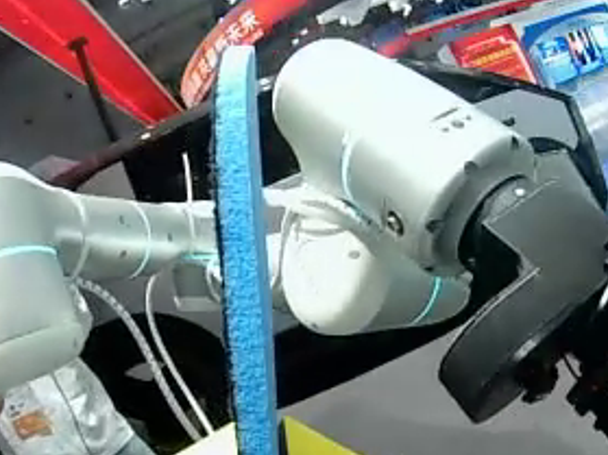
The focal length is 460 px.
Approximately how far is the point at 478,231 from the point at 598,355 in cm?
8.7

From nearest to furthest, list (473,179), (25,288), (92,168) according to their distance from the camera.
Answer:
(473,179) < (25,288) < (92,168)

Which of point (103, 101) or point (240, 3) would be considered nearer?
point (103, 101)

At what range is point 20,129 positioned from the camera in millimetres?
5631

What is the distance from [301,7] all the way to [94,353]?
609.6 cm

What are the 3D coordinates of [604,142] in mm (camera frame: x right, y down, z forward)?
(4196, -1228, 5367)

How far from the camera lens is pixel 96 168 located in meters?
2.605

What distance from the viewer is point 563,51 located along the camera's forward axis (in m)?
6.459

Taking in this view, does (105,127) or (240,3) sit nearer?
(105,127)

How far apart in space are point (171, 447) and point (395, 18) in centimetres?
717.8

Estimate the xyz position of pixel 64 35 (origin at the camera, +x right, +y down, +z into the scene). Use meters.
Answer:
(-3.381, -2.849, 5.627)

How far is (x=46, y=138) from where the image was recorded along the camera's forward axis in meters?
5.763

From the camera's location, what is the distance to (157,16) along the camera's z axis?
661.2 centimetres

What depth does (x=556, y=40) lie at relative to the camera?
650.6 centimetres

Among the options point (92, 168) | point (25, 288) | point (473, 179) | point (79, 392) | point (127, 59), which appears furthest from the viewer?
point (127, 59)

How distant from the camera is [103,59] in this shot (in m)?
6.251

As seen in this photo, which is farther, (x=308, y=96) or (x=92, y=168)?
(x=92, y=168)

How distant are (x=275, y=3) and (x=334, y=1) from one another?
0.937m

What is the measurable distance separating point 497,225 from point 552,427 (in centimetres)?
47.8

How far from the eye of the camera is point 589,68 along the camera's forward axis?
6275 mm

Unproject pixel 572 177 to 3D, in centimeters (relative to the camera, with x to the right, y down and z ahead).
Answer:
(51.1, -10.1, 77.0)

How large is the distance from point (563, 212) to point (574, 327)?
55 mm

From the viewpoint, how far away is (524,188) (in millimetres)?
215
